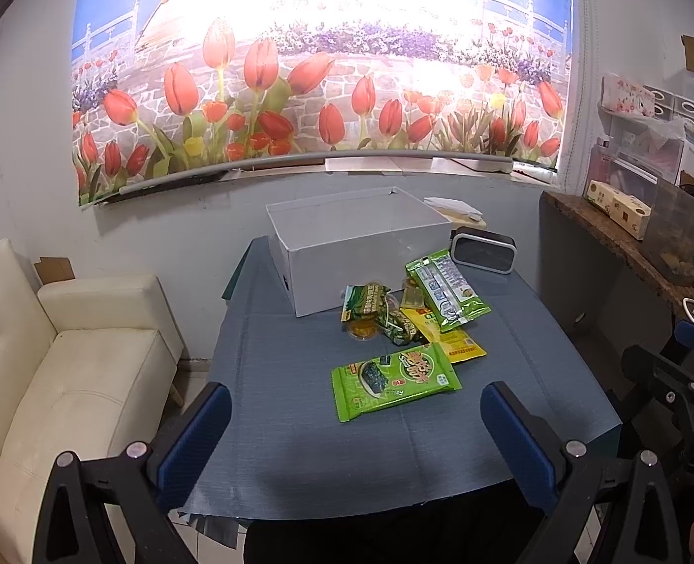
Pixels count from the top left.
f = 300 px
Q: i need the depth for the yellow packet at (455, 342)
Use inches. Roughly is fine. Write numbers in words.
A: sixteen inches
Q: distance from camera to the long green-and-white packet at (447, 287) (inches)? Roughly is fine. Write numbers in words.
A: eighteen inches
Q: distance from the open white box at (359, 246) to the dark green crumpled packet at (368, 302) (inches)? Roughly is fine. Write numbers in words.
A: three inches
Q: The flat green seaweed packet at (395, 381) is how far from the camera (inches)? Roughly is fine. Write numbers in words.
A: fourteen inches
